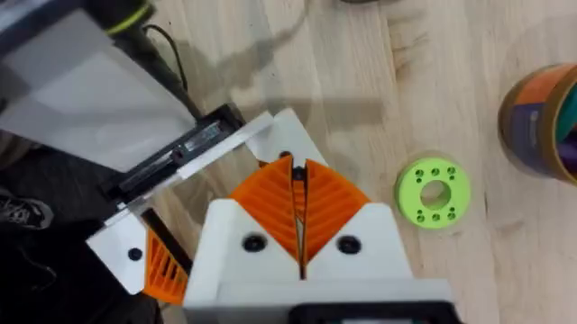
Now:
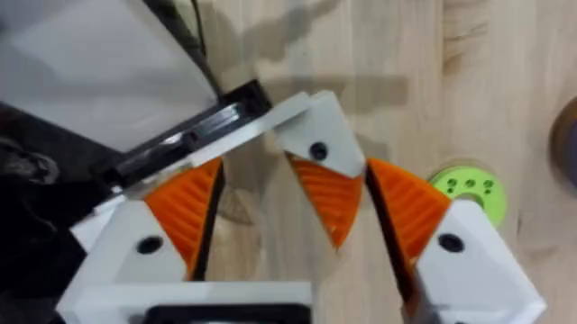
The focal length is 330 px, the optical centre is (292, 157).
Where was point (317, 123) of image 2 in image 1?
[281, 136]
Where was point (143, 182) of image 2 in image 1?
[143, 197]
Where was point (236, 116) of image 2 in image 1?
[213, 135]
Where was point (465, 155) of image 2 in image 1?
[427, 148]
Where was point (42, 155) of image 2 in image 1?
[36, 200]
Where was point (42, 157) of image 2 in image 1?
[36, 203]
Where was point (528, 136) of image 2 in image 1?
[479, 125]
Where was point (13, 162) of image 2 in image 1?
[7, 211]
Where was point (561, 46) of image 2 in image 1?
[493, 45]
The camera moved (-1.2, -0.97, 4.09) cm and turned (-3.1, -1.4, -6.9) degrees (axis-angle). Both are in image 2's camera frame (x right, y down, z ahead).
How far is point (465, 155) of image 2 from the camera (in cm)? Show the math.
In image 1: (427, 148)
Lens distortion: small
Corrected for the turn = (427, 148) rotated by (3.1, 1.4, 6.9) degrees = (438, 147)
Shift in x = 438 - 465 = -27 px
Pixels from centre = 438 - 292 = 146 px
Depth = (focal length × move right - pixels from centre × move ahead) / shift = (330 × (-1.2) - 146 × 4.09) / (-27) = (-396 - 597.14) / (-27) = -993.14 / (-27) = 36.8 cm
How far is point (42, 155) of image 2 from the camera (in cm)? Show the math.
In image 1: (36, 200)
Lens distortion: small
Corrected for the turn = (36, 200) rotated by (3.1, 1.4, 6.9) degrees = (47, 152)
Shift in x = 47 - 42 = 5 px, too small to triangulate
Estimated depth ≈ 130.1 cm
